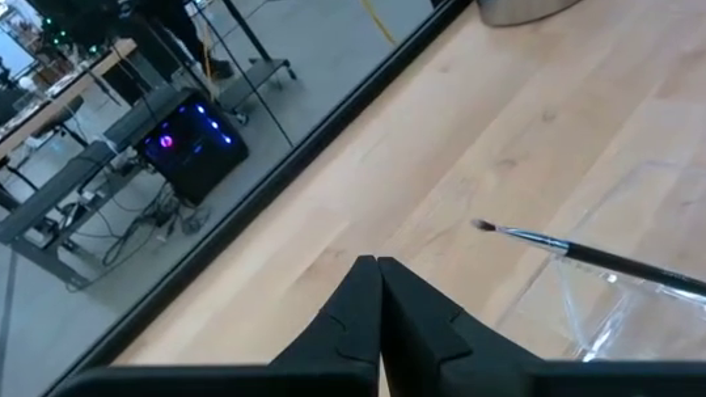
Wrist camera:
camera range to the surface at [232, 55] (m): 3.3
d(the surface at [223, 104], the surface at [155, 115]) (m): 0.7
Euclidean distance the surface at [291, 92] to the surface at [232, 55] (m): 0.7
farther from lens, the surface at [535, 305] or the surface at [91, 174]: surface at [91, 174]
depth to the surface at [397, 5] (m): 3.2
